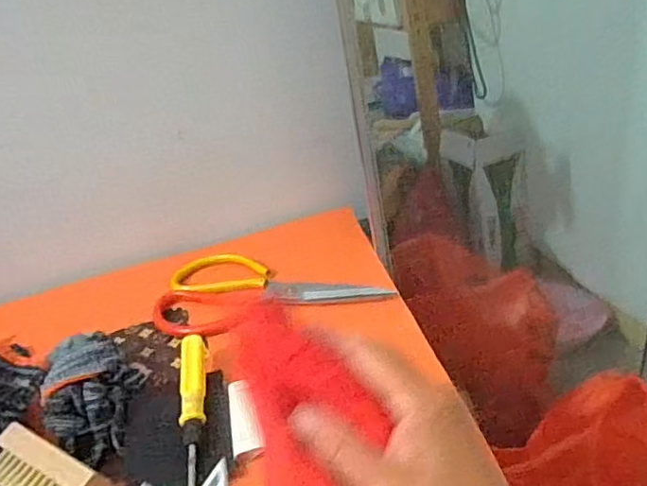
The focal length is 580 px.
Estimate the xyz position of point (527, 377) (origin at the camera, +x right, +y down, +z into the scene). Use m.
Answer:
(0.301, 0.198, 0.808)

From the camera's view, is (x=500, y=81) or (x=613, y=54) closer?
(x=613, y=54)

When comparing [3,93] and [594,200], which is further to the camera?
[594,200]

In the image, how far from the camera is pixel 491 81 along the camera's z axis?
4.324 ft

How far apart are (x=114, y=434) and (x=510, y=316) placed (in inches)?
22.06

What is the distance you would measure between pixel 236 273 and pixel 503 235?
88.0 cm

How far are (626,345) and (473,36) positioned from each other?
760 mm

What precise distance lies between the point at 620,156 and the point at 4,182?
34.38 inches

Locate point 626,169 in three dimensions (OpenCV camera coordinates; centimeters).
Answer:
(50.6, -12.2, 91.9)

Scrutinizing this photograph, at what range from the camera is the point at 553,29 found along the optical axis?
3.429 ft

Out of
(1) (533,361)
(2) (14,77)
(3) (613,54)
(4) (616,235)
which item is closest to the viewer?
(2) (14,77)

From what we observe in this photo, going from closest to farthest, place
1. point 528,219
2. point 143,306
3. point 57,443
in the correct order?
point 57,443
point 143,306
point 528,219

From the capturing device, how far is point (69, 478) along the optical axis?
0.412 meters

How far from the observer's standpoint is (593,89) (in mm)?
970

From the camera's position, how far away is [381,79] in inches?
69.82

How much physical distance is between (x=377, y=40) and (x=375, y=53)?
47 mm

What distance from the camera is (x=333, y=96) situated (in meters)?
0.590

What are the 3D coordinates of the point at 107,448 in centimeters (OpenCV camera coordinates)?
(-16.2, 15.9, 45.7)

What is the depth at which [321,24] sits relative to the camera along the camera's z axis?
0.565 meters

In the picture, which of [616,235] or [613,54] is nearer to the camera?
[613,54]

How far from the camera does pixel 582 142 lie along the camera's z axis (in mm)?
1039

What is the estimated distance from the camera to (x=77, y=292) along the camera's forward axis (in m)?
0.655

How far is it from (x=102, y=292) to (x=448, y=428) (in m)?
0.504
